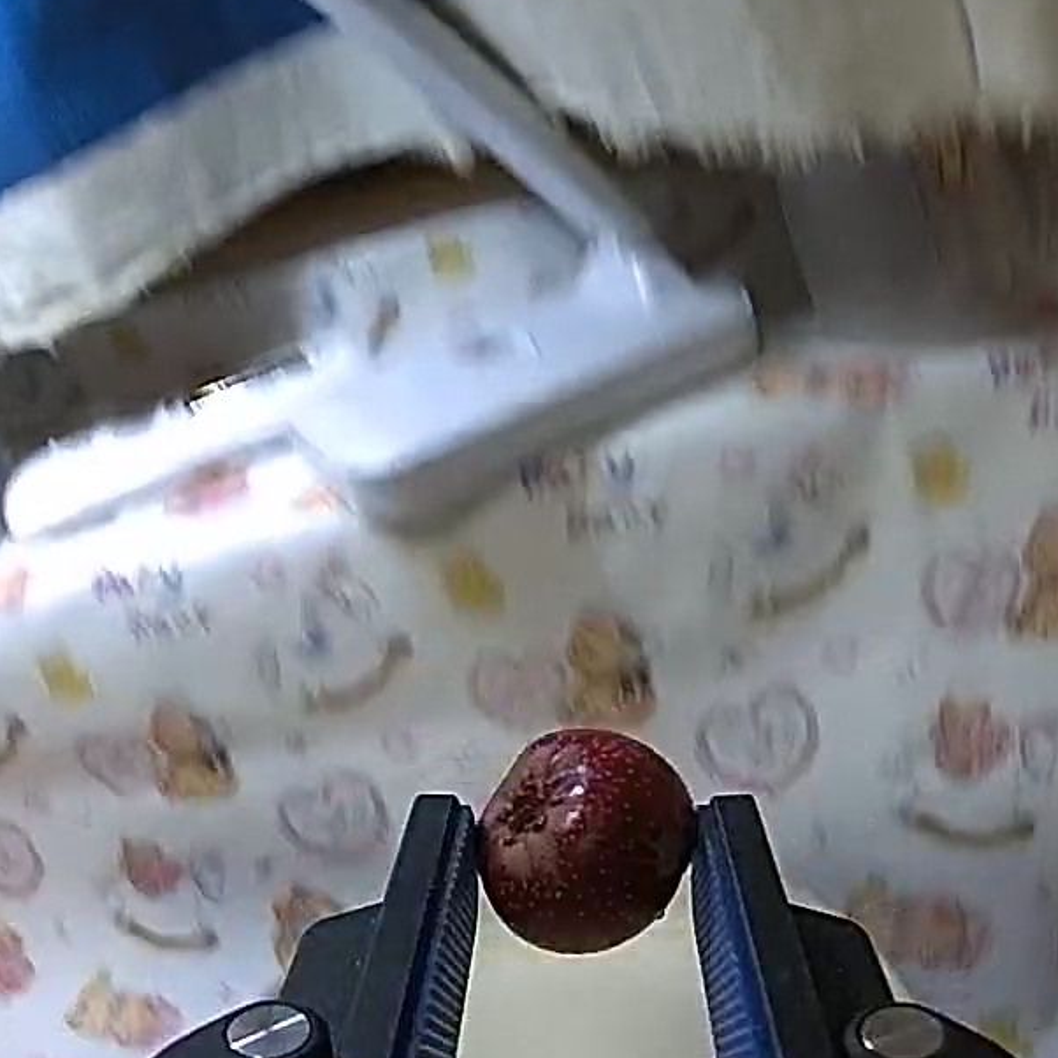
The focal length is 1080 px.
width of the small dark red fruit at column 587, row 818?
About 0.9 in
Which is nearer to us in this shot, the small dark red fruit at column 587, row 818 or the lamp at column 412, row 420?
The small dark red fruit
